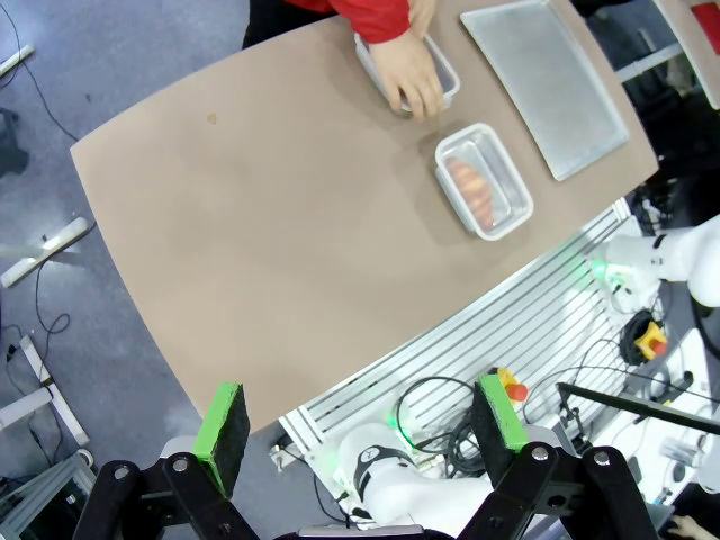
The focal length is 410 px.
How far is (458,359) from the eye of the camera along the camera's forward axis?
2.829 feet

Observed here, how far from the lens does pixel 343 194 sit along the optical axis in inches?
26.44

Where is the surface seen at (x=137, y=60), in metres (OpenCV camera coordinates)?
(-0.919, -0.895, 1.347)

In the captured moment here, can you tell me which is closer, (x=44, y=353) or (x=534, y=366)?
(x=534, y=366)

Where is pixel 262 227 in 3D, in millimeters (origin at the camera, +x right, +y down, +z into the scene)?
(-157, -78, 644)

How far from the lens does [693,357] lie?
983mm

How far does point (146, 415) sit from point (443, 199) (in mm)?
1327

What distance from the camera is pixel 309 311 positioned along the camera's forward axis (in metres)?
0.659

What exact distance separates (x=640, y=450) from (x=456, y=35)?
4.038 ft

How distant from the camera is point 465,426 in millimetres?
831

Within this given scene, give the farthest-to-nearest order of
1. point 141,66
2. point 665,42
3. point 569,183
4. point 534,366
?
point 665,42
point 141,66
point 534,366
point 569,183

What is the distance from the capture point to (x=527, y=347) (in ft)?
2.957

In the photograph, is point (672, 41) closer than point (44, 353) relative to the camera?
No

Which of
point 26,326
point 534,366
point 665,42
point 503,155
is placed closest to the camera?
point 503,155

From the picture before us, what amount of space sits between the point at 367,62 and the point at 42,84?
1.600 m

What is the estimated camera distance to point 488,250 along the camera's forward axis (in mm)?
726

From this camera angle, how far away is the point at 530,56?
29.90 inches

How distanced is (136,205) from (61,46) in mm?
1487

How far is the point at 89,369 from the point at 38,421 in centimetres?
36.8

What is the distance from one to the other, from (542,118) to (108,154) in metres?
0.846

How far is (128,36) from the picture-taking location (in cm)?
133.4

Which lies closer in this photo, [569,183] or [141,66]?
[569,183]

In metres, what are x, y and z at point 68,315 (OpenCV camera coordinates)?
(-1.117, 0.151, 1.279)
